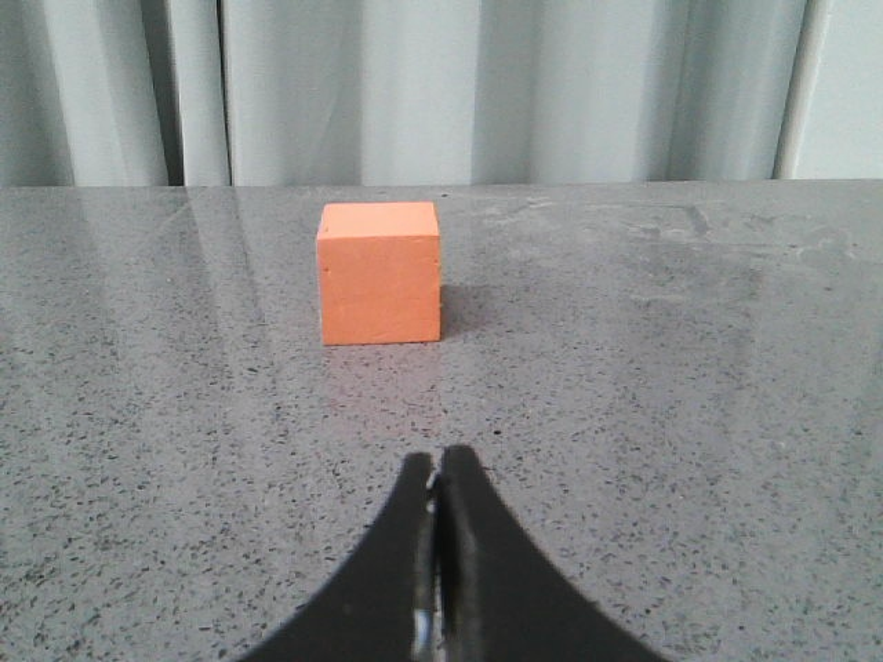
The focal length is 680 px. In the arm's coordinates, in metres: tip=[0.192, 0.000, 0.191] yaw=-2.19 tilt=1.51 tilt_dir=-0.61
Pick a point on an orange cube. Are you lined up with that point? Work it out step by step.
Orange cube: pixel (381, 272)
Spot straight below the gripper: below the picture
Error right in the picture ≈ -0.036 m
Error up in the picture ≈ 0.223 m
Picture right, in the arm's axes = (cos(yaw), sin(yaw)) = (cos(-2.19), sin(-2.19)) = (-0.580, -0.814)
Picture up, in the arm's axes = (-sin(yaw), cos(yaw)) = (0.814, -0.580)
Move = error right · picture right + error up · picture up = -0.036 · (-0.580, -0.814) + 0.223 · (0.814, -0.580) = (0.202, -0.100) m
Target = tip + move = (0.192, 0.000) + (0.202, -0.100) = (0.394, -0.100) m
Length of the move = √(0.202² + (-0.100)²) = 0.225 m
Lined up (within 0.02 m)? 0.225 ≥ 0.02, so no
